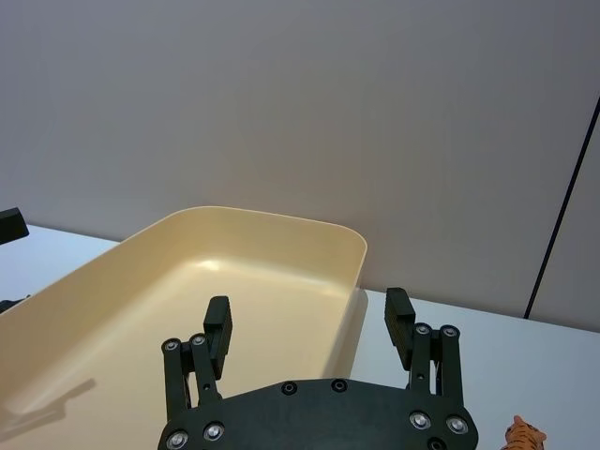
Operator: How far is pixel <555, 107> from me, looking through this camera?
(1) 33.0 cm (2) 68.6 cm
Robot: (1)
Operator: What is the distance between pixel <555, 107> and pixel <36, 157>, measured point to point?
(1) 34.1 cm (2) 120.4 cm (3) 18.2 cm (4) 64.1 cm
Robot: (4)
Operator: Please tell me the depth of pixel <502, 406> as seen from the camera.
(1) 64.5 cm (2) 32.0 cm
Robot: (2)
